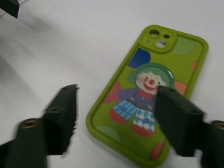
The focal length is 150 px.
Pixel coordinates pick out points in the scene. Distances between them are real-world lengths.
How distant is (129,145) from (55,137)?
8.0cm

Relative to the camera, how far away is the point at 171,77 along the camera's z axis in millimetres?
158

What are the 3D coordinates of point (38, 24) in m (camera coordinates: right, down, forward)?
(-0.120, -0.096, 0.238)

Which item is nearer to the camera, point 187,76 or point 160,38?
point 187,76

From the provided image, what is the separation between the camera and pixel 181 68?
0.533 feet

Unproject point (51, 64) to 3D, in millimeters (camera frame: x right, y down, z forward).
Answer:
(-79, -26, 194)

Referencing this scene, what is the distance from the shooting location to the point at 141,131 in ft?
0.439

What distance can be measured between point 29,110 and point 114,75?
0.103m

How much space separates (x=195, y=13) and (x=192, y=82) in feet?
0.390

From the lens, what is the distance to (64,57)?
19.7 cm

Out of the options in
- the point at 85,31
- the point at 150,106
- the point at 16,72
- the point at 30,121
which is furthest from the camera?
the point at 85,31

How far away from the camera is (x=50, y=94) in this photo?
17.2 cm

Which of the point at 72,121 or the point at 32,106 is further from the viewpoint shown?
the point at 32,106

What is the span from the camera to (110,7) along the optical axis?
0.789ft

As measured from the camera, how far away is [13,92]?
0.585 ft

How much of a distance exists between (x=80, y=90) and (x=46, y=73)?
0.178 ft

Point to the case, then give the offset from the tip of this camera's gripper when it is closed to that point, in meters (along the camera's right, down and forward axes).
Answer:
(148,94), offset (0.034, 0.004, 0.038)

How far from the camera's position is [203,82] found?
0.163m
